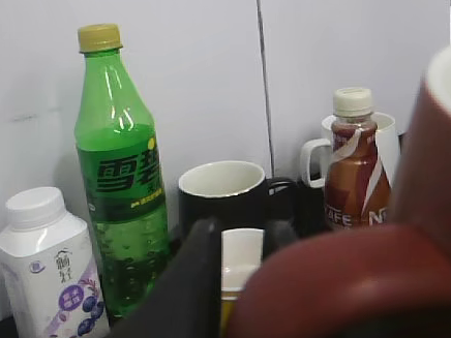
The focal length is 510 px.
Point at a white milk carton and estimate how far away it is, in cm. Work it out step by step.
Pixel: (49, 287)
Edges: (5, 289), (96, 266)
Apparent size = √((96 − 5)² + (289 − 266)²) = 94 px
True size ≈ 6.8 cm
Distance = focal length × true size / apparent size = 510 × 6.8 / 94 = 36.9 cm
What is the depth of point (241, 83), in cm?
56.5
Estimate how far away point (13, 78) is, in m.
0.42
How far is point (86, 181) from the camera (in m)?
0.39
